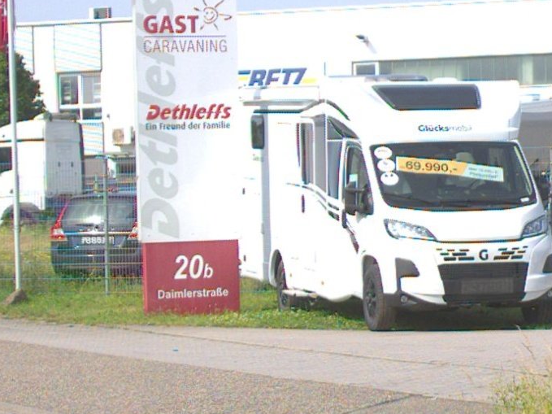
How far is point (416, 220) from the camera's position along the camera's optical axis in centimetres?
2996

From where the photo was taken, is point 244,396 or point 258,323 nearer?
point 244,396

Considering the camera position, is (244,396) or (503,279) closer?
(244,396)

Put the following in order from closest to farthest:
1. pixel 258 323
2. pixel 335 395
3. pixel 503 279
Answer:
1. pixel 335 395
2. pixel 503 279
3. pixel 258 323

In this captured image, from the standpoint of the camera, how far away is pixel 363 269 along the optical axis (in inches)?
1235

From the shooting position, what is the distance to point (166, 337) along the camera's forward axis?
30.3 meters

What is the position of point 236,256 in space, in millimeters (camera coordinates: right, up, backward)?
(-485, -605, -34018)

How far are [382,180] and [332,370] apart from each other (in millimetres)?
6673

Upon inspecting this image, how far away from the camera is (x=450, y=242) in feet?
97.0

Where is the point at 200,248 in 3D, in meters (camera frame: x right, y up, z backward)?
(-0.92, -0.50, -33.83)

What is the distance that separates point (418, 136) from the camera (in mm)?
30809

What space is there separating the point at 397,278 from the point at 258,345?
247 centimetres

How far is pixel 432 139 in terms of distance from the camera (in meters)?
30.8

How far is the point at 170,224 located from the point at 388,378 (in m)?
11.0

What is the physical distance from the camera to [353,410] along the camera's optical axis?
20164mm

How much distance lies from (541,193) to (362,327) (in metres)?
2.49

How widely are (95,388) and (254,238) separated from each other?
10740 mm

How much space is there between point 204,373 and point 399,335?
4678 millimetres

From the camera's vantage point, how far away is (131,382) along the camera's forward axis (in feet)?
79.0

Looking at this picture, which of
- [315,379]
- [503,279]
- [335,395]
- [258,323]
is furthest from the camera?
[258,323]

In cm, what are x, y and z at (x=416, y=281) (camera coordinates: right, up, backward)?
(150, -79, -2972)

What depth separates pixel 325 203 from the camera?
32864 mm
